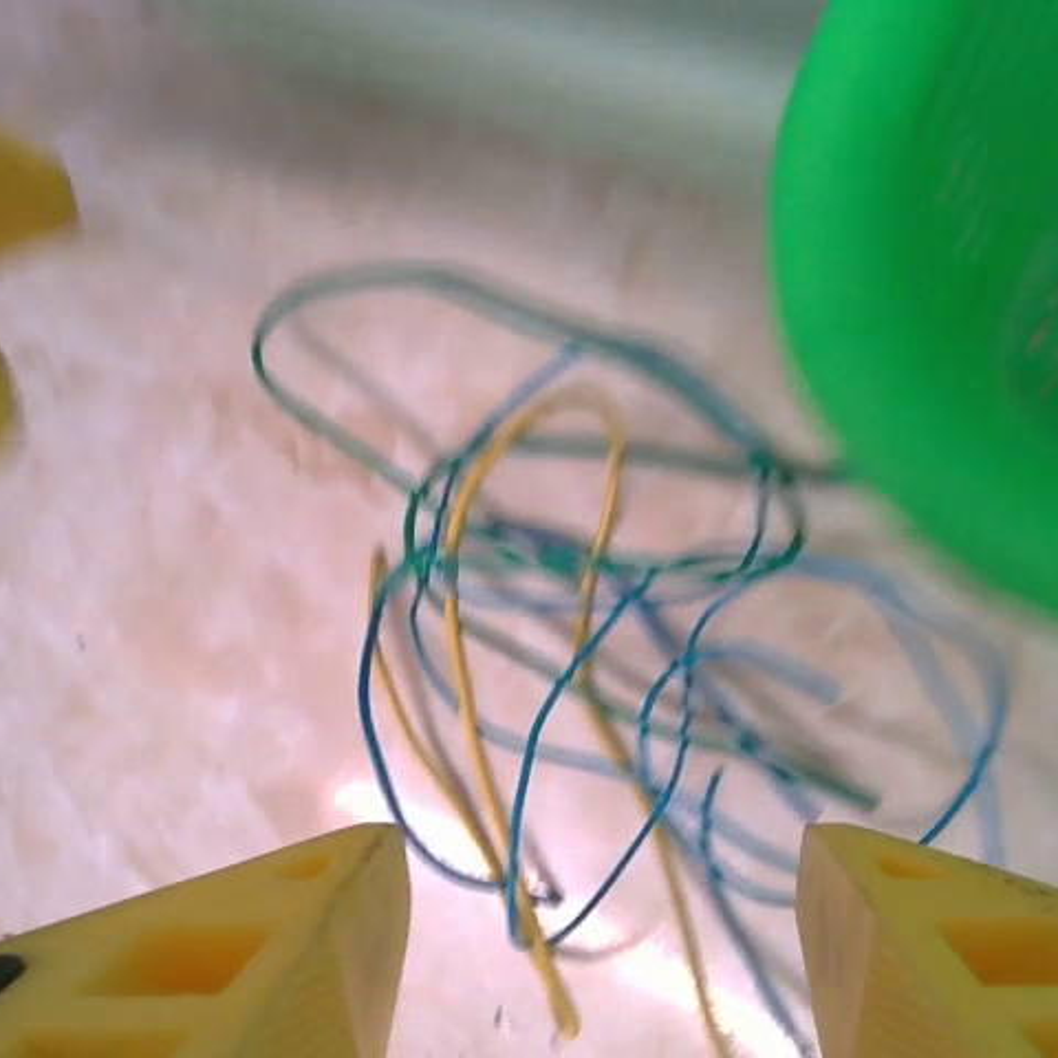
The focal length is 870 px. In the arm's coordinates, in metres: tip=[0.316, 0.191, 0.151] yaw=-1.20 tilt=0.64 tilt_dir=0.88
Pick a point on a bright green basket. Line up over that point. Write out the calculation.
Bright green basket: pixel (1037, 232)
Going straight down, the gripper lands at: (788, 725)
Offset right in the image ≈ 0.063 m
Offset up in the image ≈ 0.118 m
Image right, in the arm's axes = (cos(yaw), sin(yaw)) = (cos(-1.20), sin(-1.20)) = (0.362, -0.932)
Image up, in the arm's axes = (-sin(yaw), cos(yaw)) = (0.932, 0.362)
Move = offset right × image right + offset up × image up = 0.063 × (0.362, -0.932) + 0.118 × (0.932, 0.362) = (0.133, -0.016) m
Target = tip + move = (0.316, 0.191) + (0.133, -0.016) = (0.449, 0.175) m
Distance to move = √(0.133² + (-0.016)²) = 0.134 m
Lined up already (within 0.02 m)? 0.134 ≥ 0.02, so no
